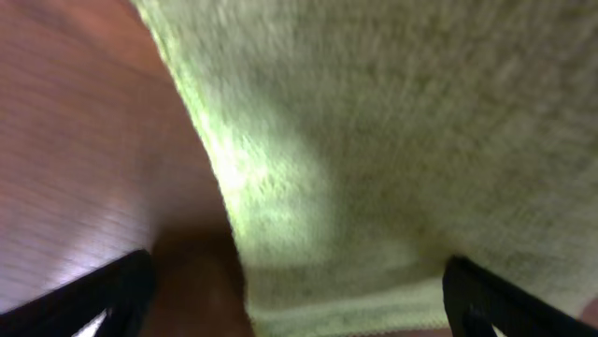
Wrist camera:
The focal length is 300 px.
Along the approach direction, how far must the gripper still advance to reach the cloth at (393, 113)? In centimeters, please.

1.8 cm

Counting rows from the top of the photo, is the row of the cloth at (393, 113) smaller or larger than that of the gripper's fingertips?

Smaller

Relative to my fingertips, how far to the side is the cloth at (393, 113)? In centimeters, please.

Right by 3.0 cm

